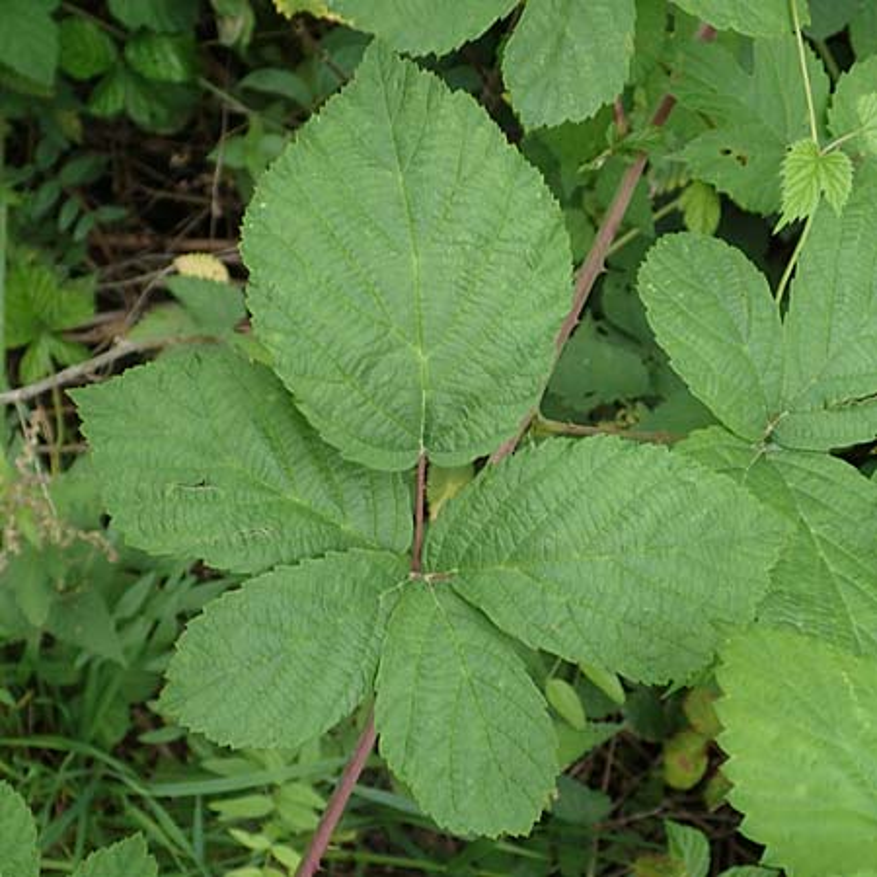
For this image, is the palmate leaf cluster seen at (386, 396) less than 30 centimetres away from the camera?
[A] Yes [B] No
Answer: B
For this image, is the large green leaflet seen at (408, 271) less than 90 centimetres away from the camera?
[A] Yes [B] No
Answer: A
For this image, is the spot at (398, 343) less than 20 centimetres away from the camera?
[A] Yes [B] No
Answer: B
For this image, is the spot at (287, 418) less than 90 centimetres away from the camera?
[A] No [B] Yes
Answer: B
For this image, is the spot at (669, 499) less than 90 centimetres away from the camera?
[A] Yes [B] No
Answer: A
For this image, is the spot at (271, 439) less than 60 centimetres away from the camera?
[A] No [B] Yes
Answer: B
